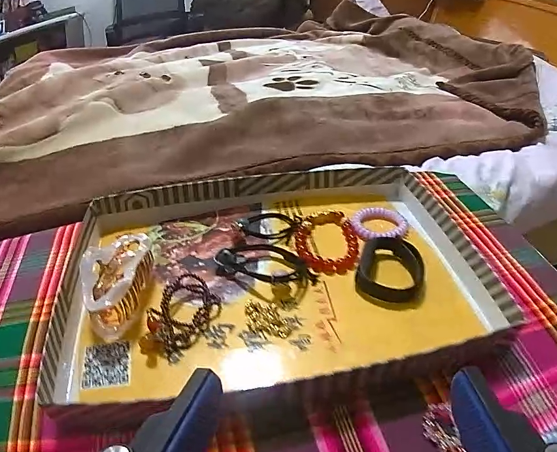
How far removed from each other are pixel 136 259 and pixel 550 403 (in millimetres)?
321

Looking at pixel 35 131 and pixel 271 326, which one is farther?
pixel 35 131

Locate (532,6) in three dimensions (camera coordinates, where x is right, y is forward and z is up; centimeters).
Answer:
(102.2, 127.4, 98.8)

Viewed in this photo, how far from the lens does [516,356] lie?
0.248 meters

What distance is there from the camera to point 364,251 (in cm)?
31.9

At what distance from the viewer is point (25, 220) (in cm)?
46.1

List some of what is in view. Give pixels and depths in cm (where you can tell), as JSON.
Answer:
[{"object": "brown blanket", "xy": [214, 105], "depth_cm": 81.7}, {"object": "lilac coil tie", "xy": [378, 224]}, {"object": "striped-rim tray", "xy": [246, 188], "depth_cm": 40.1}, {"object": "red bead bracelet", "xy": [325, 243]}, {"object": "gold chain", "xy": [272, 317]}, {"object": "dark bead bracelet", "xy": [184, 314]}]

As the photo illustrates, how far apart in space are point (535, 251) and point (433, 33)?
133.2 centimetres

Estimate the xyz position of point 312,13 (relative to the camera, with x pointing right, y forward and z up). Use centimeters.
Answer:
(17.2, 237.7, 140.6)

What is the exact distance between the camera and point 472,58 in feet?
3.894

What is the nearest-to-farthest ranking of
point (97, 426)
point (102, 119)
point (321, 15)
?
point (97, 426), point (102, 119), point (321, 15)

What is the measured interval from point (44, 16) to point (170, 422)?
2660mm

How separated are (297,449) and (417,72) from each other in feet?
4.019

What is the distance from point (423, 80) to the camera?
42.91 inches

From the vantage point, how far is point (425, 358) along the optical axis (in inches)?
8.82

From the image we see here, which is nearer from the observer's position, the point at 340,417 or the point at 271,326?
the point at 340,417

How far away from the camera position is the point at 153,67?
1.099 m

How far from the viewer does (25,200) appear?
1.663ft
